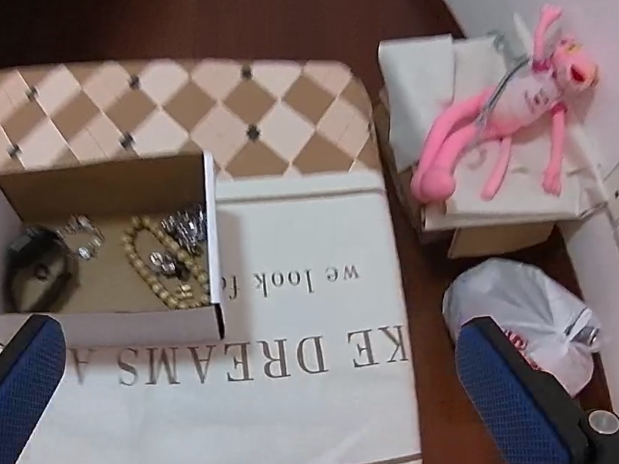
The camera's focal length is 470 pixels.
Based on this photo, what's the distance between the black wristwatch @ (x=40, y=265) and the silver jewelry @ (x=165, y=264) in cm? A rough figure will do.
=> 11 cm
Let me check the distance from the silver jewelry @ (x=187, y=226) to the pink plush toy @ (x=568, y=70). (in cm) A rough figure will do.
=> 66 cm
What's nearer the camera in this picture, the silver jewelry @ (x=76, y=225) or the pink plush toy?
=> the silver jewelry
